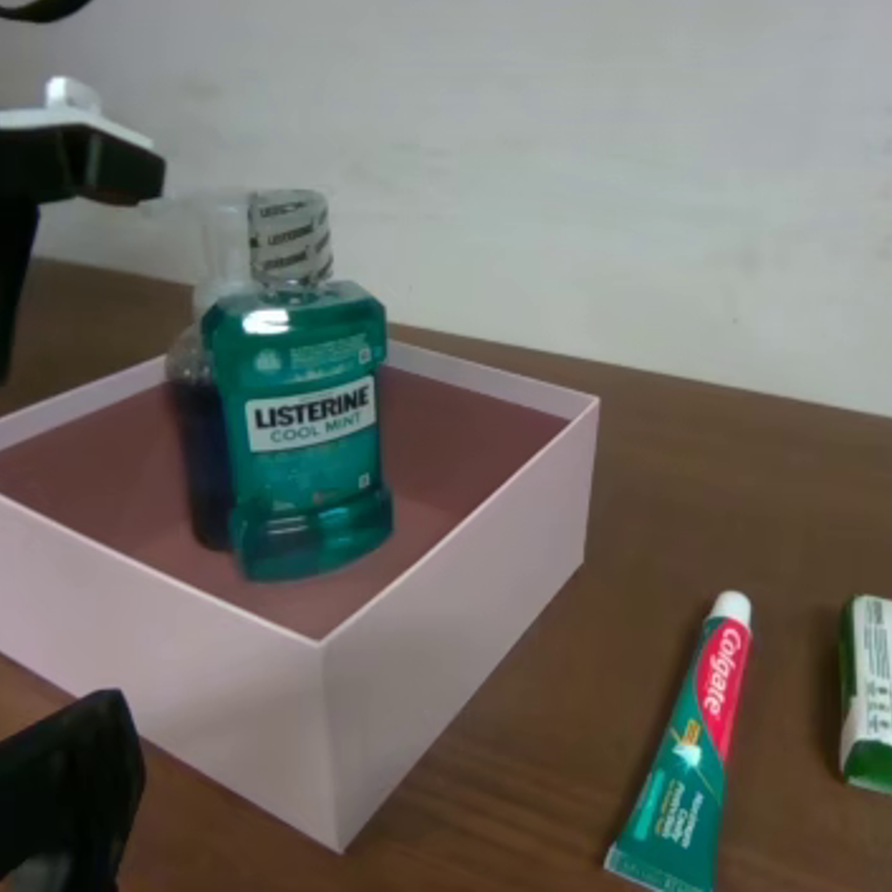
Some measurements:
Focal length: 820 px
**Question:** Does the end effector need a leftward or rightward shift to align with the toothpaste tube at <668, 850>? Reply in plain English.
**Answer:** Right for the toothpaste tube at <668, 850>.

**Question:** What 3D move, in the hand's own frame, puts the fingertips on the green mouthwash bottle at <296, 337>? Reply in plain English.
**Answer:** Shift 3.9 inches left, 1.2 inches down and 9.8 inches forward.

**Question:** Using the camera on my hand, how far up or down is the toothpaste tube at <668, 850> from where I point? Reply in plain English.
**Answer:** Should be 6.3 inches down.

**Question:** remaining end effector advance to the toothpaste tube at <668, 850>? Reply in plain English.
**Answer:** Approx. 4.5 inches.

